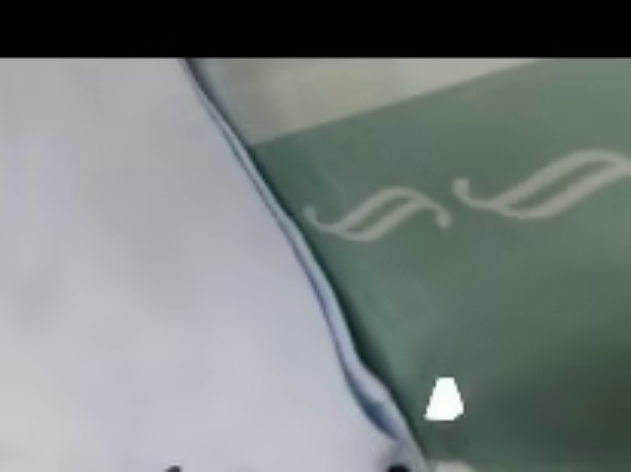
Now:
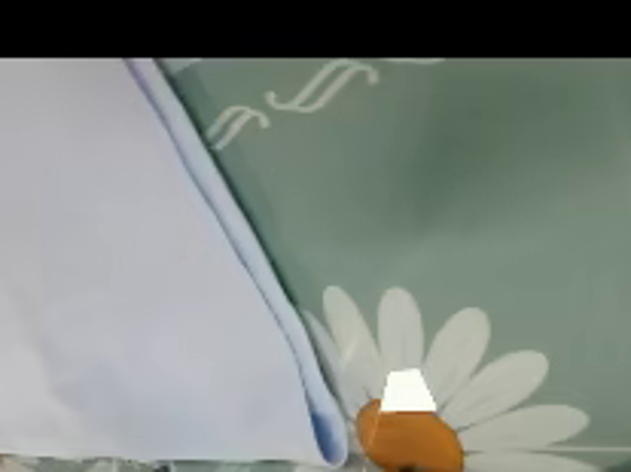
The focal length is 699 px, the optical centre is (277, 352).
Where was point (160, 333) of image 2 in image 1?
[169, 423]
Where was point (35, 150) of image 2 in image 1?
[46, 210]
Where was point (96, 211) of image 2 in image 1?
[108, 287]
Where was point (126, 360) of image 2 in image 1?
[131, 438]
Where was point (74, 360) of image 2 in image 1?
[77, 423]
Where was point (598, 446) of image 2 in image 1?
out of view
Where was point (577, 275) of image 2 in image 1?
out of view
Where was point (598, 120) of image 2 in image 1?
out of view
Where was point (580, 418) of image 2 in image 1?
out of view
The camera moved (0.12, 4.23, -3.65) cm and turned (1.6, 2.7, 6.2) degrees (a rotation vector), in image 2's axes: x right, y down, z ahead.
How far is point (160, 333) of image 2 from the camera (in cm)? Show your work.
Match in image 1: (169, 423)
Lens distortion: small
Corrected for the turn = (169, 423) rotated by (-1.6, -2.7, -6.2) degrees = (144, 457)
Parallax in y = 457 − 333 = 124 px
Pixels from centre = 457 − 352 = 105 px
Depth = (focal length × move down − pixels from centre × move ahead) / parallax = (699 × 4.23 − 105 × (-3.65)) / 124 = (2956.77 − (-383.25)) / 124 = 3340.02 / 124 = 26.9 cm
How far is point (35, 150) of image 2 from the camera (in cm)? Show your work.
Match in image 1: (46, 210)
Lens distortion: small
Corrected for the turn = (46, 210) rotated by (-1.6, -2.7, -6.2) degrees = (-3, 256)
Parallax in y = 256 − 150 = 106 px
Pixels from centre = 256 − 352 = -96 px
Depth = (focal length × move down − pixels from centre × move ahead) / parallax = (699 × 4.23 − (-96) × (-3.65)) / 106 = (2956.77 − 350.4) / 106 = 2606.37 / 106 = 24.6 cm
